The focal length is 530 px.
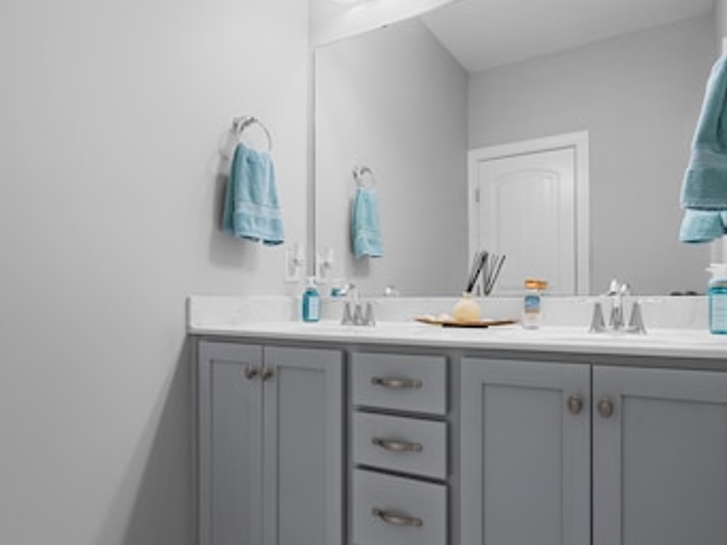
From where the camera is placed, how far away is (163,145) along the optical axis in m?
1.71

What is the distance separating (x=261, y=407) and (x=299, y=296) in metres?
0.68

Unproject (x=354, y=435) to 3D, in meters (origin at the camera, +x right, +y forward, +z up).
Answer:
(-0.01, 1.33, -0.42)

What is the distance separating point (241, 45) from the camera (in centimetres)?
197

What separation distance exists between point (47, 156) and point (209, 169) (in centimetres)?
49

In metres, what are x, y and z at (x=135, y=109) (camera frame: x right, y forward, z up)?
(-0.65, 1.64, 0.47)

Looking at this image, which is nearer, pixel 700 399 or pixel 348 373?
pixel 700 399

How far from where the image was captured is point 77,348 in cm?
149

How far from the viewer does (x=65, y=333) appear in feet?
4.79

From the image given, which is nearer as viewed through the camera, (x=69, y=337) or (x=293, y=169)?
(x=69, y=337)

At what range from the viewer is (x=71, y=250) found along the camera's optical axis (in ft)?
4.87

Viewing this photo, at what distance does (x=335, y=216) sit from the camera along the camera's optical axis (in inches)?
84.0

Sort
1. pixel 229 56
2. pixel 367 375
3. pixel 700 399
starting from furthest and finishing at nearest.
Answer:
pixel 229 56
pixel 367 375
pixel 700 399

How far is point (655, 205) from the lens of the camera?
1.44 meters

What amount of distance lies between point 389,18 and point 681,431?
177 centimetres

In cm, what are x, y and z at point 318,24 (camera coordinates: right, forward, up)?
(-16, 224, 101)

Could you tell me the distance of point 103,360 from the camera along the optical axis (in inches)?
60.6

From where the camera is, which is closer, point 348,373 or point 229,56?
point 348,373

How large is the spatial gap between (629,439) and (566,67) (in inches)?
46.9

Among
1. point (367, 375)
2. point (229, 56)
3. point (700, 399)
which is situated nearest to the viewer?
point (700, 399)

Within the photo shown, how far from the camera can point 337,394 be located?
136 cm

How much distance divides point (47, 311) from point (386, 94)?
1.34 meters

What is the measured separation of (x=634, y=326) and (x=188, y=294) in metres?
1.37
